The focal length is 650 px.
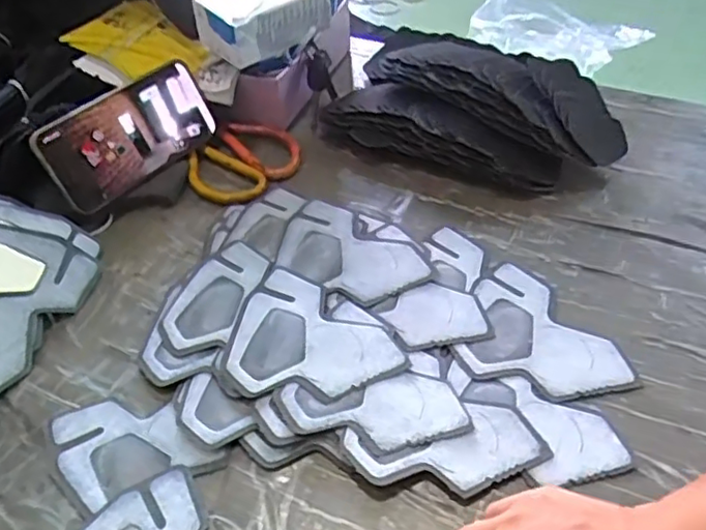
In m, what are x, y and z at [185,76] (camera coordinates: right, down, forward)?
(-0.148, -0.167, 0.571)

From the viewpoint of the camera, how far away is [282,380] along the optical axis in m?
0.426

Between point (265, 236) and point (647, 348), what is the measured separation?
0.296 m

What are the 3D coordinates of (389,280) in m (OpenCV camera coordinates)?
(0.027, 0.011, 0.484)

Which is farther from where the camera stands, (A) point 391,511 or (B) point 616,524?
(A) point 391,511

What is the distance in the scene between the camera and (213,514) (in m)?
0.383

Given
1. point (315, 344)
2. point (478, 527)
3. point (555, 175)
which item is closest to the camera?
point (478, 527)

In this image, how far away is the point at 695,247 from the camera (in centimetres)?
50.9

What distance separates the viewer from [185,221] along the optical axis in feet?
1.808

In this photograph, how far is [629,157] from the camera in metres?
0.583

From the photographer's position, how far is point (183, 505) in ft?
1.267

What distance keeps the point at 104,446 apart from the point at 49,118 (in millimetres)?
278

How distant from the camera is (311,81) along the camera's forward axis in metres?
0.612

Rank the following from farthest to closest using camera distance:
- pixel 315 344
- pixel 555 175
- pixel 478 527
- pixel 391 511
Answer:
1. pixel 555 175
2. pixel 315 344
3. pixel 391 511
4. pixel 478 527

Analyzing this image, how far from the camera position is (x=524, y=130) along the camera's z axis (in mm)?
544

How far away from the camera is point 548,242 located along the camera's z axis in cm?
52.3

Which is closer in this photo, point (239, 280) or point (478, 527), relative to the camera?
point (478, 527)

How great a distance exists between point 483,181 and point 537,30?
219 mm

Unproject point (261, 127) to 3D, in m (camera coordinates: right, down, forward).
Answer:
(-0.086, -0.129, 0.607)

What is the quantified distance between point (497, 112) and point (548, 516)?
355 millimetres

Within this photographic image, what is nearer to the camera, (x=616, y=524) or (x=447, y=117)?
(x=616, y=524)

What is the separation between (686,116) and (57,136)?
0.566m

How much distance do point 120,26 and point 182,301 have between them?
0.985 feet
